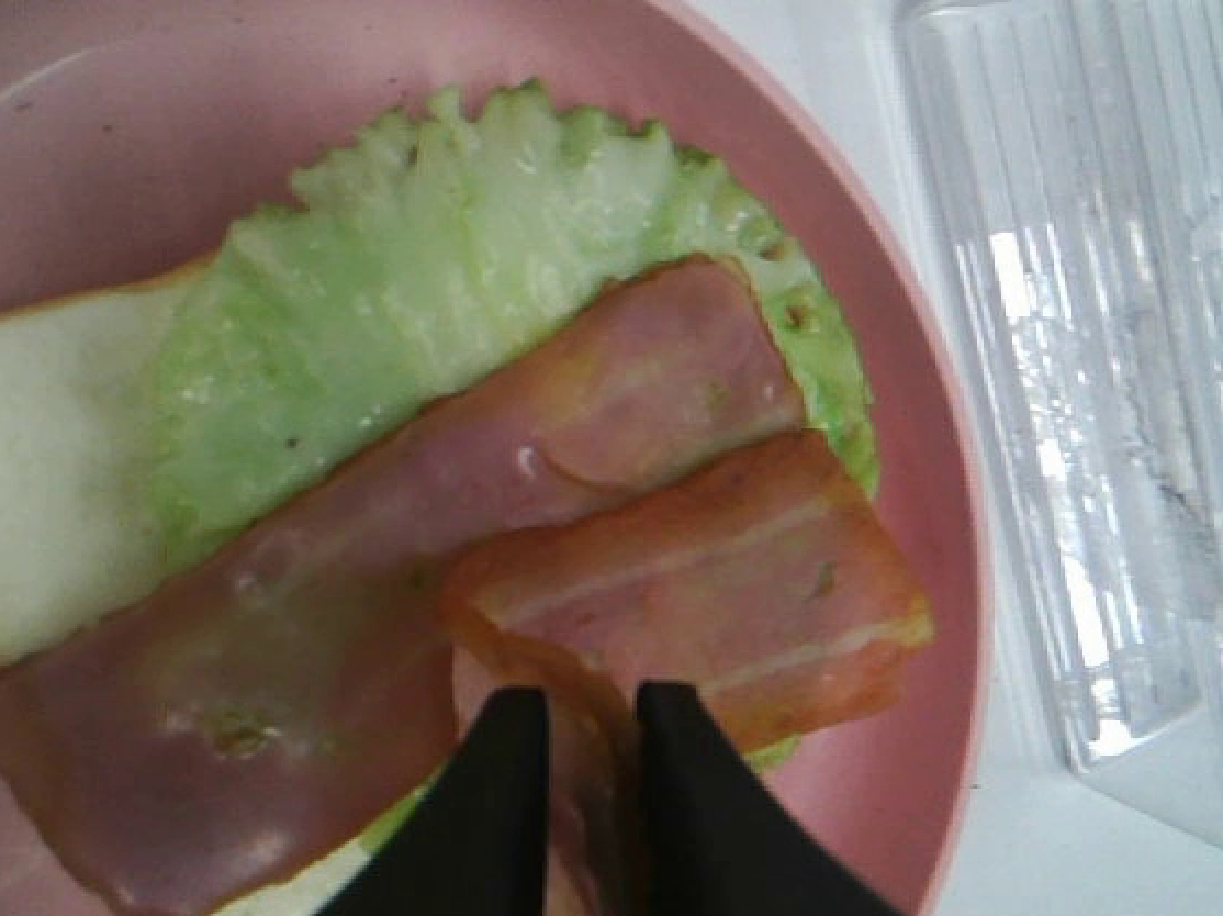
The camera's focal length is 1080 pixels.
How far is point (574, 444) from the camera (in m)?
0.161
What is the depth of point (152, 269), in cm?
15.8
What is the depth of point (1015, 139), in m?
0.242
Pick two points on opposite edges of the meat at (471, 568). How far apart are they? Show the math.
Actual size ~ 12.5 cm
Edge pixels: (44, 835), (786, 373)
Apparent size = sqrt((786 - 44)**2 + (835 - 373)**2) = 874 px
